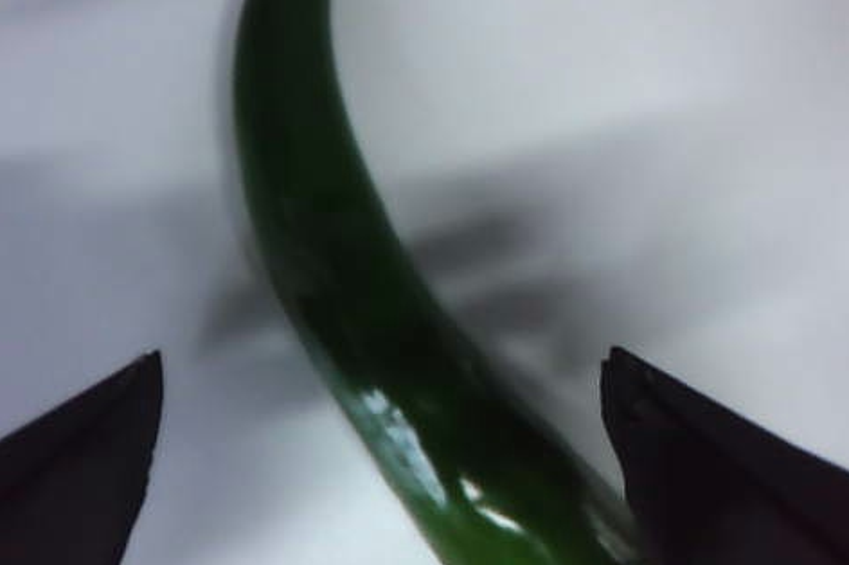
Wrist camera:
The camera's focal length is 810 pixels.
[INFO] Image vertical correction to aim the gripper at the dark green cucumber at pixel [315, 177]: up
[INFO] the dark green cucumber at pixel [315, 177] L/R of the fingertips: left
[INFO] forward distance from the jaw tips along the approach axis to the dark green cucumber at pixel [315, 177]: 1.1 cm
